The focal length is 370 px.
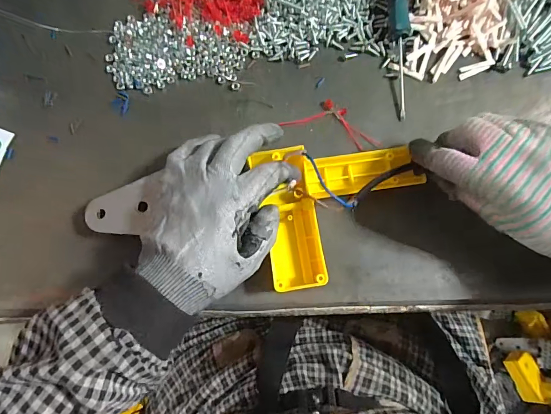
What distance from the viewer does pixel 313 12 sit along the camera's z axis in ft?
1.110

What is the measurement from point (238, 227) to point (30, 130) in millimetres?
231

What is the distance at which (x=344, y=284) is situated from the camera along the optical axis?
1.016 feet

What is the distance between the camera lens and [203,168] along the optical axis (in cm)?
26.3

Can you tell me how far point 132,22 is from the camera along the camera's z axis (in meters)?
0.344

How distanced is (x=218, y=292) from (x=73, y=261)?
0.149 m

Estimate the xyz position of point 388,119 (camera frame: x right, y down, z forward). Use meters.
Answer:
(0.102, -0.079, 0.331)

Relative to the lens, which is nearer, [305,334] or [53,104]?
[53,104]

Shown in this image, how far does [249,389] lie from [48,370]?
20.1cm

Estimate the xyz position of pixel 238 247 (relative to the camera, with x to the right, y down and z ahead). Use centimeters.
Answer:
(-2.5, 2.7, 24.6)

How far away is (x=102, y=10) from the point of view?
0.351 meters

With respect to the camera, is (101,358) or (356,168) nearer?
(101,358)

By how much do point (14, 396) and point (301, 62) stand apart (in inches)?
13.10

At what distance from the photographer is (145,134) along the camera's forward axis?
0.334 meters

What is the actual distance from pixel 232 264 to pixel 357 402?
20.0 cm

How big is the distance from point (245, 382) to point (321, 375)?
0.250 ft

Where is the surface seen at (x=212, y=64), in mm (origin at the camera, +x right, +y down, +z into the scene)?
(-58, -131, 338)

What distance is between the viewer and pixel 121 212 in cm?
30.2

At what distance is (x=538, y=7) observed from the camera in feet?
1.115

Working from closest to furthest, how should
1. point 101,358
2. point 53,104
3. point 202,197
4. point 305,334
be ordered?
point 101,358
point 202,197
point 53,104
point 305,334

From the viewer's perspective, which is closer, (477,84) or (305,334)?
(477,84)

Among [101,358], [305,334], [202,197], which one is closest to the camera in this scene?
[101,358]

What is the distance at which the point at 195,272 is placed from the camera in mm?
243
